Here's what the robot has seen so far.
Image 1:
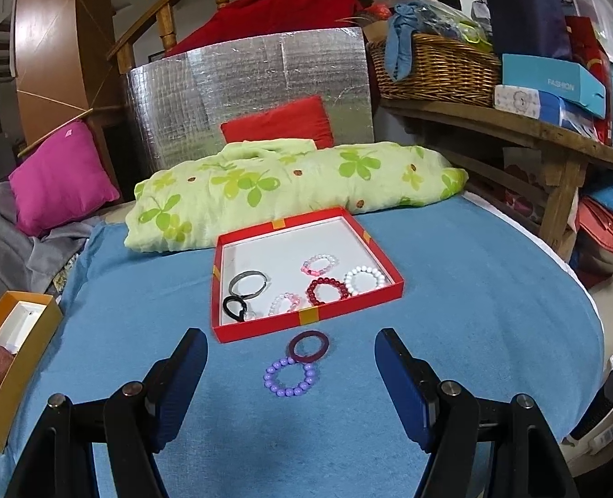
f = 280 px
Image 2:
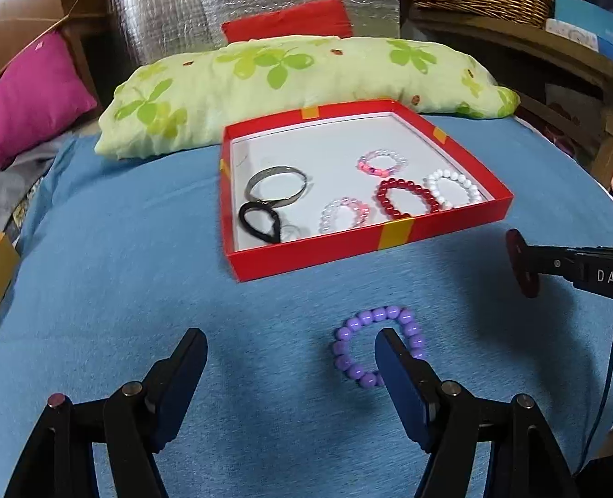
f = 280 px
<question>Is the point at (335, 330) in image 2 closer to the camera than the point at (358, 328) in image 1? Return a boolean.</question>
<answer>true</answer>
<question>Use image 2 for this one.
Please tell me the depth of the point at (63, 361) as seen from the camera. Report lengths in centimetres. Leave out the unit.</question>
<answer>16.3</answer>
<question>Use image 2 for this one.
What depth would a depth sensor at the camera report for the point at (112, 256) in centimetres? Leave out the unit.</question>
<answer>24.7</answer>
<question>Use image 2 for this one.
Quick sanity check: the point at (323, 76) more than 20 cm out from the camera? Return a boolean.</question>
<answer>true</answer>
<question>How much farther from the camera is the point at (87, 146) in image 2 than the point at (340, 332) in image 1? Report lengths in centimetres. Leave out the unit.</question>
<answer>7.9</answer>
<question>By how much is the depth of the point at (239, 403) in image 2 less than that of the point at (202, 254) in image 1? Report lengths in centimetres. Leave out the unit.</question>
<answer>41.5</answer>
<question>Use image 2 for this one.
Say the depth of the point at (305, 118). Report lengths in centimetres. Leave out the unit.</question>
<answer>38.7</answer>
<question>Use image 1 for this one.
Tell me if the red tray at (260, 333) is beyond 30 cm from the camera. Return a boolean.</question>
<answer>true</answer>
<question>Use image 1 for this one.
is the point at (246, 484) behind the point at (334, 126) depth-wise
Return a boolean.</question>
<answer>false</answer>
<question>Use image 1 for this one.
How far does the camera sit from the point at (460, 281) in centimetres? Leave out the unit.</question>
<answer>39.4</answer>
